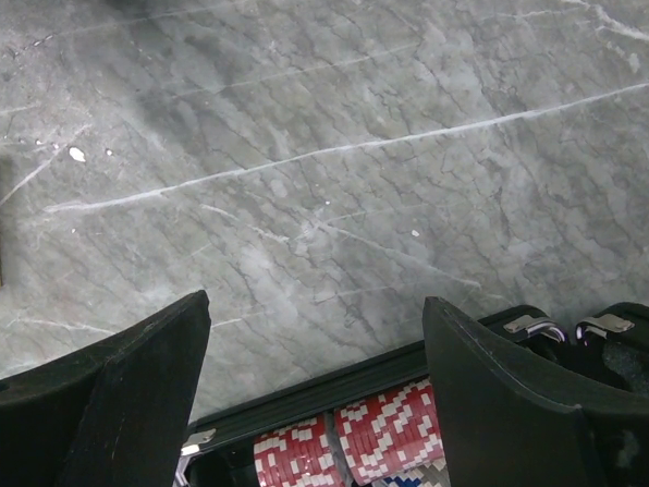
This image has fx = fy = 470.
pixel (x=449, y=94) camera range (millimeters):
231
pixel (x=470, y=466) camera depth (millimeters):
97
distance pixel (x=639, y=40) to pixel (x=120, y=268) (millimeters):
284
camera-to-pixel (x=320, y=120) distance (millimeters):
231
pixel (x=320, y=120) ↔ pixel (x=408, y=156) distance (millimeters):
47
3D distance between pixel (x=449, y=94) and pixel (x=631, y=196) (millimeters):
114
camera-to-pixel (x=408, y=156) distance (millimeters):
237
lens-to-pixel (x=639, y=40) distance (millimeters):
228
